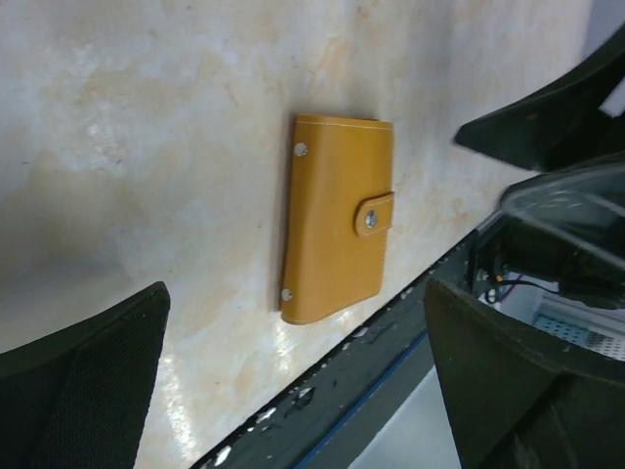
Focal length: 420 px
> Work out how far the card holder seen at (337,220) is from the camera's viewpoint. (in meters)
0.216 m or so.
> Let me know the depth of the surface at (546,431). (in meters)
About 0.077 m.
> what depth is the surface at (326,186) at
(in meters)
About 0.204 m from the camera.
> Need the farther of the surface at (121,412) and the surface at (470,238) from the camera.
The surface at (470,238) is more distant.
